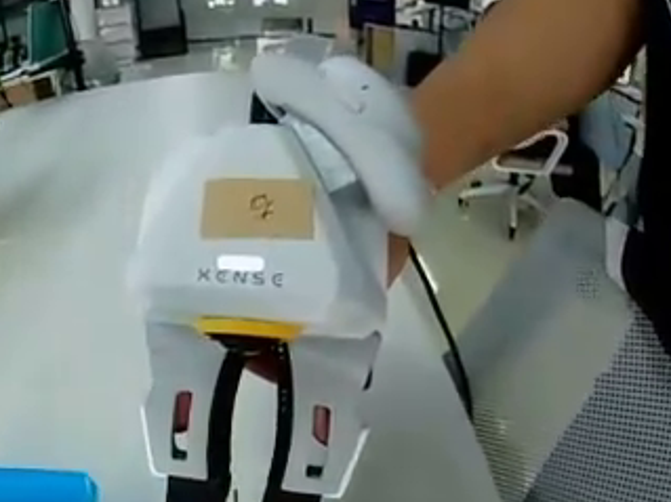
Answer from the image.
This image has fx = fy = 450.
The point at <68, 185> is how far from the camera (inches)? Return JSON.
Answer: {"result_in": 24.1}
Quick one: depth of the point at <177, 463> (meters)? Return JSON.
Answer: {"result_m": 0.145}
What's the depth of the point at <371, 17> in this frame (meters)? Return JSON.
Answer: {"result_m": 5.188}
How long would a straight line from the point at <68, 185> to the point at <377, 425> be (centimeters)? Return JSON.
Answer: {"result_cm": 60.2}
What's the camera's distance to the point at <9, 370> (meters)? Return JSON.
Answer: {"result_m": 0.288}
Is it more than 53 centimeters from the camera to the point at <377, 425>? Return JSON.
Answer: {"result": false}
